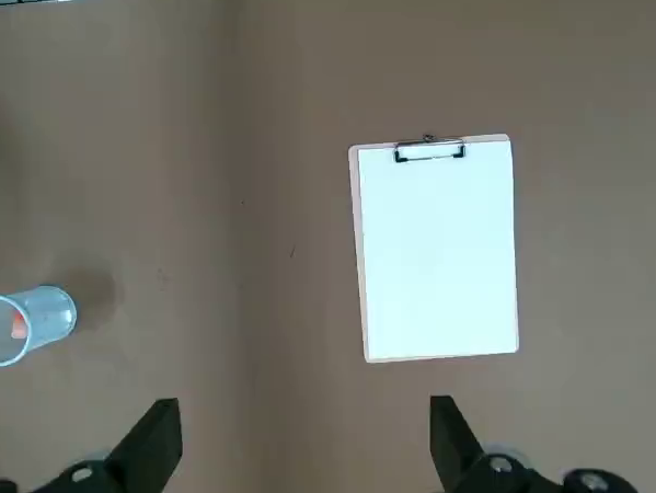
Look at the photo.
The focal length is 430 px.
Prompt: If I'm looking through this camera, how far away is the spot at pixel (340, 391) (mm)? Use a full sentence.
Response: The spot at pixel (340, 391) is at a depth of 616mm.

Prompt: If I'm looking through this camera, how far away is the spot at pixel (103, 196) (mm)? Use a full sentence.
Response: The spot at pixel (103, 196) is at a depth of 607mm.

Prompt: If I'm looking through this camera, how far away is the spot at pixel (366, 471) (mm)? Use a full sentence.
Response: The spot at pixel (366, 471) is at a depth of 623mm.

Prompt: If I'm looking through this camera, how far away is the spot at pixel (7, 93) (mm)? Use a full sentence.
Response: The spot at pixel (7, 93) is at a depth of 601mm.

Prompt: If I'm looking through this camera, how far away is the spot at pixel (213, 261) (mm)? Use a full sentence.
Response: The spot at pixel (213, 261) is at a depth of 609mm.

